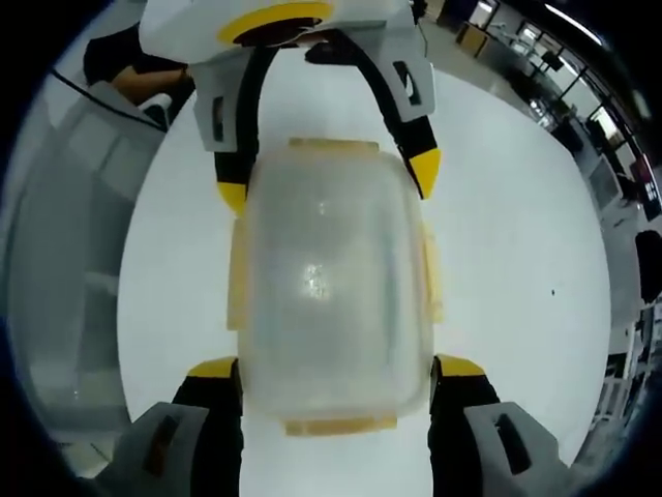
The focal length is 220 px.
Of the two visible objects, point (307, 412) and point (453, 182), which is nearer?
point (307, 412)

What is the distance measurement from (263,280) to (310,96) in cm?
26.7

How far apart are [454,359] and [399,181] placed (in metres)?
0.11

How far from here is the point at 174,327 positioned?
157 millimetres

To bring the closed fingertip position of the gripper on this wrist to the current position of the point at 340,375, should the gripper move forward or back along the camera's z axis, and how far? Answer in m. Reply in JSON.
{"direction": "back", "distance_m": 0.027}

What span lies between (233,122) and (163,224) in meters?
0.16

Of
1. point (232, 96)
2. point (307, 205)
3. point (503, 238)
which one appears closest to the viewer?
point (232, 96)

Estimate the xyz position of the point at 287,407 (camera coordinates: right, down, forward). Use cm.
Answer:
(-2.5, 8.1, 9.4)

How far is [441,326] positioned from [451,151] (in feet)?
0.74

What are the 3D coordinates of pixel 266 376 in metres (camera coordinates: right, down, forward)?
(-0.036, 0.065, 0.099)

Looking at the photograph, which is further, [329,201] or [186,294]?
[186,294]

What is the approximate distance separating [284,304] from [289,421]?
2.64 inches

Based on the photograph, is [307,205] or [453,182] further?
[453,182]

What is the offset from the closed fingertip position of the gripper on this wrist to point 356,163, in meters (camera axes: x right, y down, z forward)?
(0.003, -0.114, 0.006)

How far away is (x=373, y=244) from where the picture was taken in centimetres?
12.3

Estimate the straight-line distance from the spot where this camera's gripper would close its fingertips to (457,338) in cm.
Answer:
12.6

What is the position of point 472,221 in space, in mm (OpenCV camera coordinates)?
(161, -38, 217)

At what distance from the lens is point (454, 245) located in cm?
20.5

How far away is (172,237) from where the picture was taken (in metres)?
0.18

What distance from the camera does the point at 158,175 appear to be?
0.20 meters

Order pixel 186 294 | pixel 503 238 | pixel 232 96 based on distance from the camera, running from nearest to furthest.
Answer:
pixel 232 96, pixel 186 294, pixel 503 238

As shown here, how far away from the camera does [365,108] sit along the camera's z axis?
249 millimetres

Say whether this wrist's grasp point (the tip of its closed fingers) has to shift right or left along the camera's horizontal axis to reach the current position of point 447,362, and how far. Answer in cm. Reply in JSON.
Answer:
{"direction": "right", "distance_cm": 4.5}

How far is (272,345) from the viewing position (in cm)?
10.5

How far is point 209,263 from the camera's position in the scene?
0.581 ft

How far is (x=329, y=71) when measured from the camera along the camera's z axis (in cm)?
27.2

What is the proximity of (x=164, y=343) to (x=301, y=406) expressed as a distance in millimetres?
156
